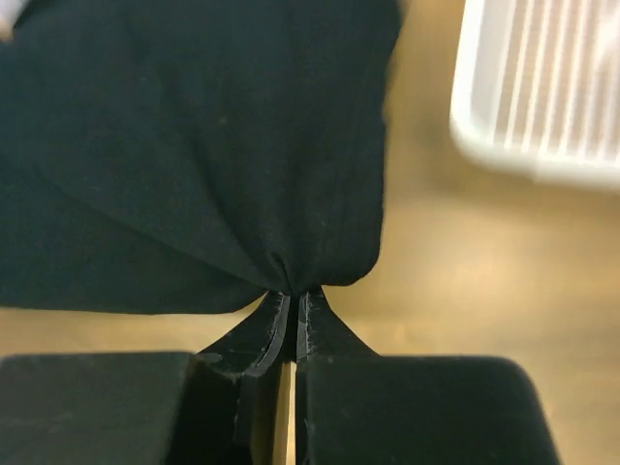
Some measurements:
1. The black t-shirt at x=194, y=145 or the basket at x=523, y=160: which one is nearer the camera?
the basket
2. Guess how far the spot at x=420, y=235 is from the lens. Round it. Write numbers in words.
thirty-seven centimetres
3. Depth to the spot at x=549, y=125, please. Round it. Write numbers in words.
thirty-five centimetres
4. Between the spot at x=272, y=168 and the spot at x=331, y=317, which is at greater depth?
the spot at x=272, y=168
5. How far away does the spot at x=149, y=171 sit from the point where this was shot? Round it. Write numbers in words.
thirty-four centimetres
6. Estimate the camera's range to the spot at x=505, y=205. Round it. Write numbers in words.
thirty-six centimetres
